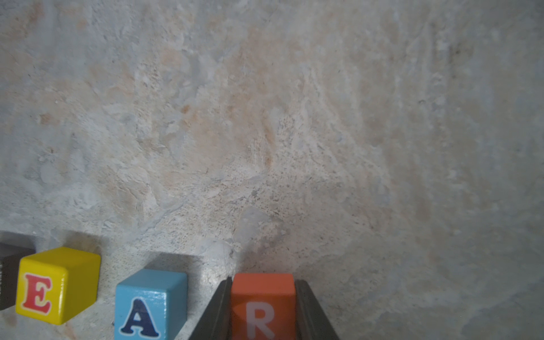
Could you estimate how far the block @ (150,303) is from the camera?

approx. 9.5 cm

What is the direct line distance between the block @ (150,303) and the spot at pixel (382,161)?

approx. 13.6 cm

what is distance of the spot at pixel (180,128) to the camera

approx. 11.2 cm

What's the as-the-crow-flies distance from the spot at pixel (180,128) to the spot at pixel (231,117)?

approx. 3.2 cm

Give me the range from the camera to the spot at pixel (210,250).

approx. 11.0 cm

what is distance of the spot at pixel (437,160) to the camera

approx. 9.6 cm

Need depth of the spot at pixel (157,176) from the camera.

approx. 11.4 cm

